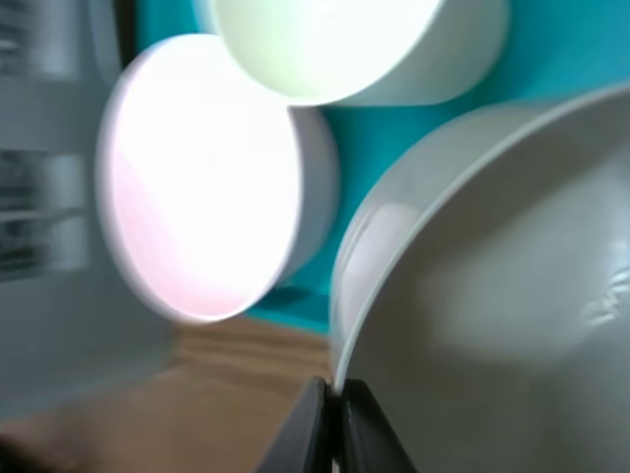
[request] Please compute the straight-line distance between the spot at (181, 150) and the spot at (102, 205). Use mm. No need to be exact.
[reply] 53
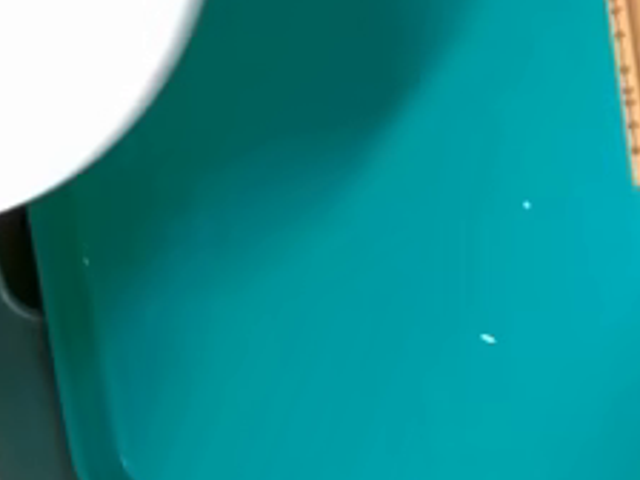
[request] Please compute the straight-line distance between the spot at (475, 155) and the spot at (90, 390). Use mm. No need to be exact.
[reply] 220
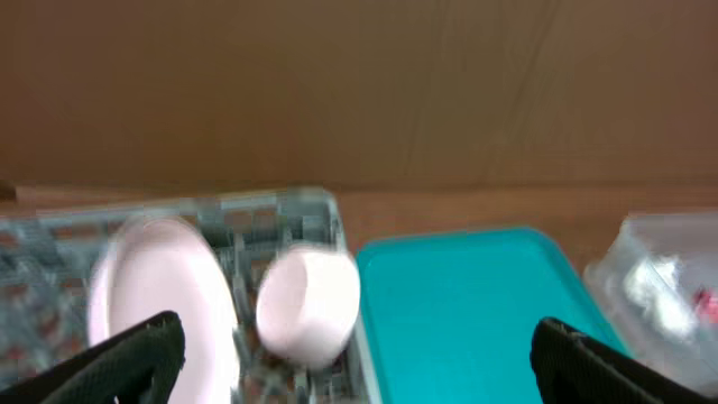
[request] Please compute the straight-line distance between the spot at (136, 18) and the spot at (296, 170). Use mm. No need to be exact.
[reply] 274
